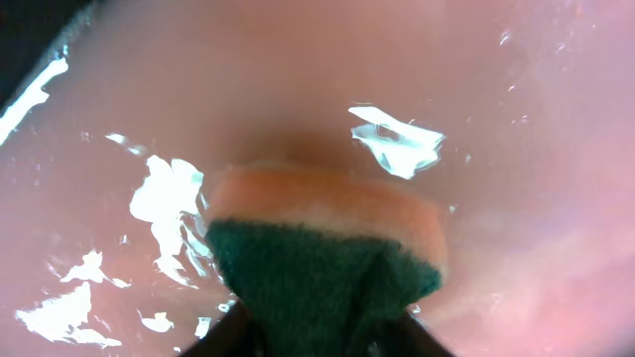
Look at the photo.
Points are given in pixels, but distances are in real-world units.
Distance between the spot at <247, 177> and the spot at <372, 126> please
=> About 3.2 centimetres, straight-line.
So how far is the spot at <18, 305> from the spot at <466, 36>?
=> ~13.7 centimetres
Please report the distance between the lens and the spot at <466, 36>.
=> Roughly 7.0 centimetres.
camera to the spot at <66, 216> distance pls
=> The spot at <66, 216> sits about 8.1 centimetres away.
